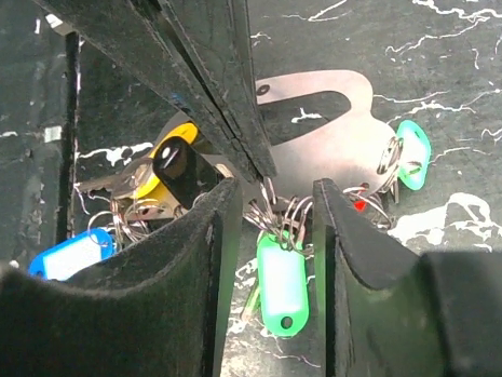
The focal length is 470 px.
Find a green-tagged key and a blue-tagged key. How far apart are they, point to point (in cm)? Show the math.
Green-tagged key: pixel (280, 263), depth ~ 22.3 cm
Blue-tagged key: pixel (83, 251), depth ~ 23.2 cm
Offset in the image plane ~ 9.9 cm
Depth offset = 23.2 - 22.3 = 0.9 cm
Straight-line distance = sqrt(offset in the image plane**2 + depth offset**2) = sqrt(9.9**2 + 0.9**2) = 9.9 cm
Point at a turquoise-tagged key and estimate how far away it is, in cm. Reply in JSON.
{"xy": [417, 146], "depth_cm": 23.1}
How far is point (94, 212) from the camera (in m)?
0.250
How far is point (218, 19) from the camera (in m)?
0.134
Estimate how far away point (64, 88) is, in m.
0.281
